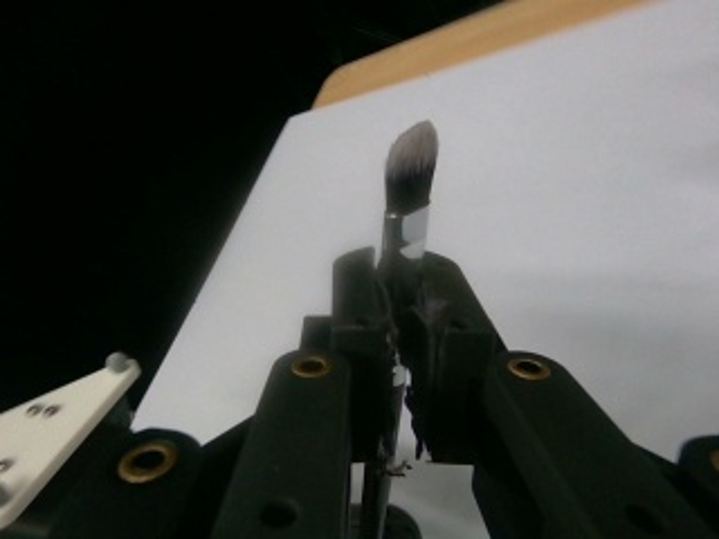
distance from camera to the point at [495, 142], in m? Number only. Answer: 0.351
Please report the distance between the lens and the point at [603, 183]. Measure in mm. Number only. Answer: 280
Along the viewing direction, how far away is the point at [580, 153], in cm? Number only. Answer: 30.0
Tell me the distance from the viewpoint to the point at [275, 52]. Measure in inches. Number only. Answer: 51.0
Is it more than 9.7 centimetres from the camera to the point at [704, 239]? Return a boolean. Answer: true
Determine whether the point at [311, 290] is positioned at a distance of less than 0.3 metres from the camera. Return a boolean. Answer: false
